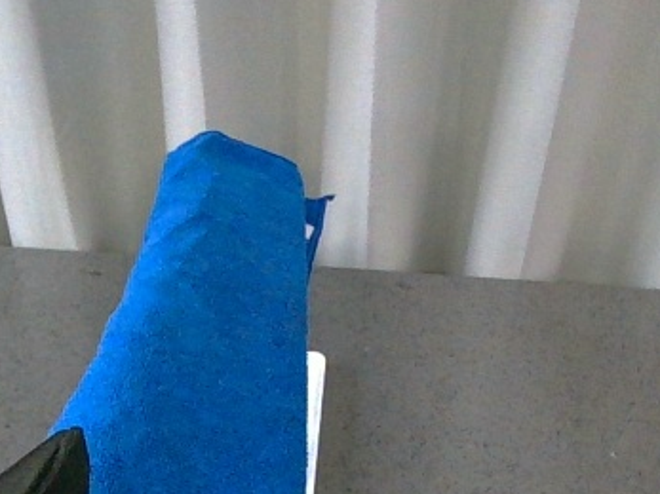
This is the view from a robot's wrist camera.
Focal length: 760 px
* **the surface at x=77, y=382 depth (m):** 0.550
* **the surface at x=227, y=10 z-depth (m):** 0.607
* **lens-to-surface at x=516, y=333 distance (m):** 0.641
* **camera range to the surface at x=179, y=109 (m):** 0.637
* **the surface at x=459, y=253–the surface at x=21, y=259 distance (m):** 0.415
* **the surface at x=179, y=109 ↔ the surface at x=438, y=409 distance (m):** 0.321
